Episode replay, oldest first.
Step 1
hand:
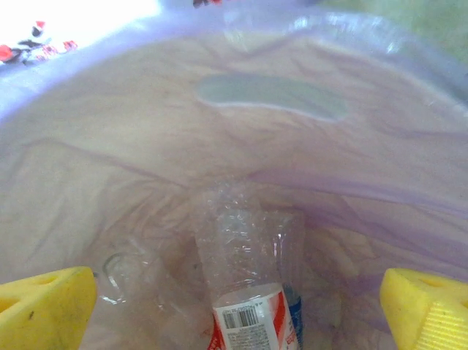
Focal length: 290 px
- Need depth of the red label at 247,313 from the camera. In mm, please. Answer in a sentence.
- The distance from the camera to the red label at 247,313 is 226 mm.
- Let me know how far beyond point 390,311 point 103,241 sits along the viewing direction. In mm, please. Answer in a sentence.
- The distance from the camera to point 103,241 exceeds that to point 390,311 by 123 mm.
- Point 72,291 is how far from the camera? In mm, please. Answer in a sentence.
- The estimated depth of point 72,291 from the camera is 83 mm.
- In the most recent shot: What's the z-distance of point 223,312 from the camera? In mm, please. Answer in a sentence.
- The photo places point 223,312 at a depth of 233 mm.
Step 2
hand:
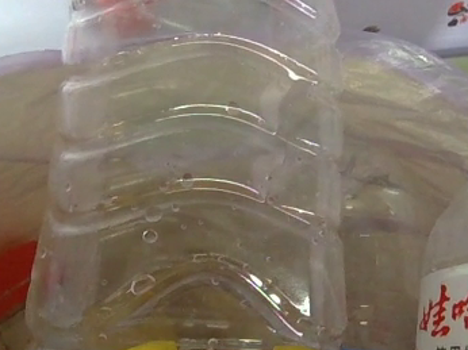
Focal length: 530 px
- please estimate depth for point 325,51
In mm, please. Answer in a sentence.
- Relative to the camera, point 325,51 sits at a depth of 159 mm.
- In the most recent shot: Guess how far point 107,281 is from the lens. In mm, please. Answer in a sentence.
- Seen from the camera, point 107,281 lies at a depth of 132 mm.
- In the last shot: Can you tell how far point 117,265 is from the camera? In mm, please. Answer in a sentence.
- Seen from the camera, point 117,265 lies at a depth of 131 mm.
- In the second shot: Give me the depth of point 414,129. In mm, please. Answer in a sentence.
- Point 414,129 has a depth from the camera of 159 mm.
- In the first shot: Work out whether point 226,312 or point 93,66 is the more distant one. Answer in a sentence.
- Of point 226,312 and point 93,66, the one sitting further away is point 226,312.
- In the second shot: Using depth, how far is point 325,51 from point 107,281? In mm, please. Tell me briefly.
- Straight-line distance, point 325,51 to point 107,281: 91 mm.
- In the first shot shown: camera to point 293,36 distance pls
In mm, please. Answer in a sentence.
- The estimated depth of point 293,36 from the camera is 127 mm.
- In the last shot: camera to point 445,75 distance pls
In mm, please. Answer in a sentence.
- The depth of point 445,75 is 155 mm.
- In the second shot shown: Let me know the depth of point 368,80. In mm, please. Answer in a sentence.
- The camera sees point 368,80 at a depth of 157 mm.
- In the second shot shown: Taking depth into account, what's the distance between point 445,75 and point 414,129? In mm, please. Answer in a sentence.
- The actual distance between point 445,75 and point 414,129 is close to 18 mm.
